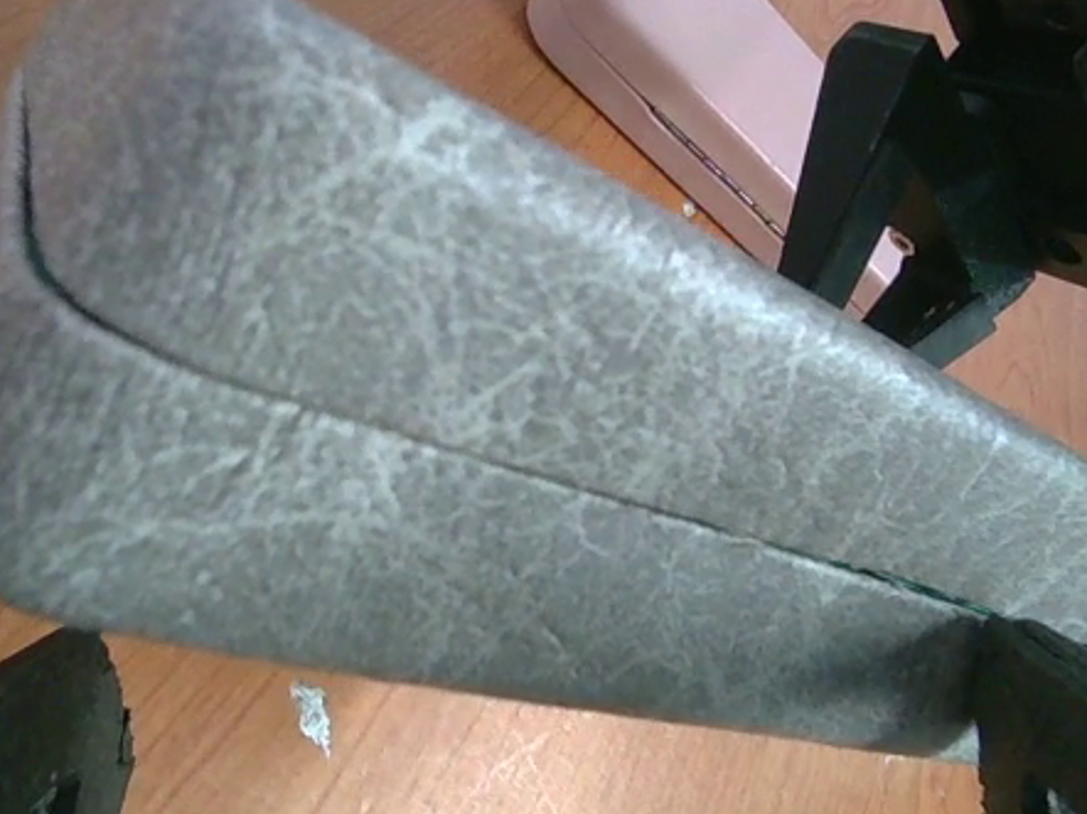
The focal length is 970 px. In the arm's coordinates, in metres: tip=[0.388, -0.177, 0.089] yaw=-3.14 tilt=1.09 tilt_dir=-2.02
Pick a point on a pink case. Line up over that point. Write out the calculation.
Pink case: pixel (643, 11)
Where the gripper would land: (541, 687)
Gap right in the picture ≈ 0.079 m
Gap up in the picture ≈ 0.189 m
Picture right, in the arm's axes = (cos(yaw), sin(yaw)) = (cos(-3.14), sin(-3.14)) = (-1.000, -0.002)
Picture up, in the arm's axes = (-sin(yaw), cos(yaw)) = (0.002, -1.000)
Move = gap right · picture right + gap up · picture up = 0.079 · (-1.000, -0.002) + 0.189 · (0.002, -1.000) = (-0.079, -0.189) m
New position = tip + move = (0.388, -0.177) + (-0.079, -0.189) = (0.309, -0.366) m
Length of the move = √((-0.079)² + (-0.189)²) = 0.205 m
Lined up already (within 0.02 m)? 0.205 ≥ 0.02, so no
